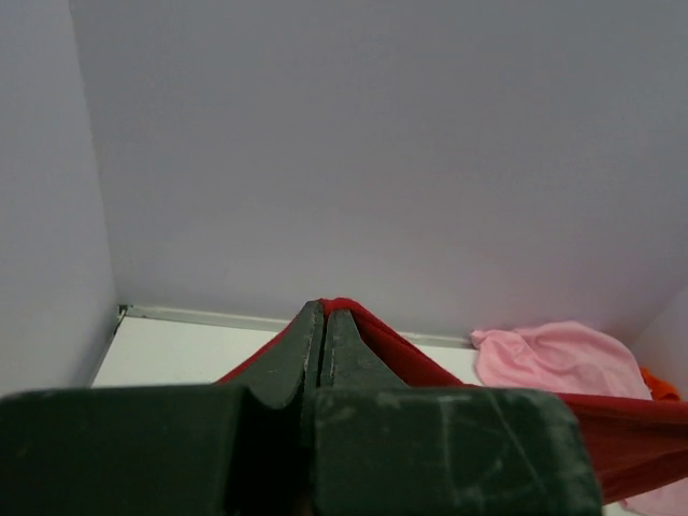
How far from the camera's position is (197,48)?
564mm

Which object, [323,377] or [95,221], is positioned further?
[95,221]

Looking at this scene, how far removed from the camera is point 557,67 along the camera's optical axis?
0.610m

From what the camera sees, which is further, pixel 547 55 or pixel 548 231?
pixel 548 231

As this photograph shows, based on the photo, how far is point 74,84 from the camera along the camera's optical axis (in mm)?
556

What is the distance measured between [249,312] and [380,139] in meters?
0.445

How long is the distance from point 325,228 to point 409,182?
0.554 ft

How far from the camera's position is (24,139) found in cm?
46.5

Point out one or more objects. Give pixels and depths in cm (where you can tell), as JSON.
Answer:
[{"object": "red cloth", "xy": [430, 371]}, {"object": "bright orange t-shirt", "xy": [661, 383], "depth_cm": 92.2}]

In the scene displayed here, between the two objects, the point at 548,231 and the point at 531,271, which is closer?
the point at 548,231

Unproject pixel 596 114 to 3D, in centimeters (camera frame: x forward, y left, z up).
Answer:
(65.9, -39.4, 23.7)

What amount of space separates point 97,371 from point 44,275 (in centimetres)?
22.8

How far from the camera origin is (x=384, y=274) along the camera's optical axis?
2.743ft

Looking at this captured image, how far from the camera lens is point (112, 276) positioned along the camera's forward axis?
792 mm

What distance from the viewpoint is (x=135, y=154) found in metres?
0.650

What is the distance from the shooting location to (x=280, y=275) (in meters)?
0.821

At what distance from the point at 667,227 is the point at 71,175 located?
3.387 ft

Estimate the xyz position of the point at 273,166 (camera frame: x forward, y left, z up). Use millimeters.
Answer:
(678, 118, 158)
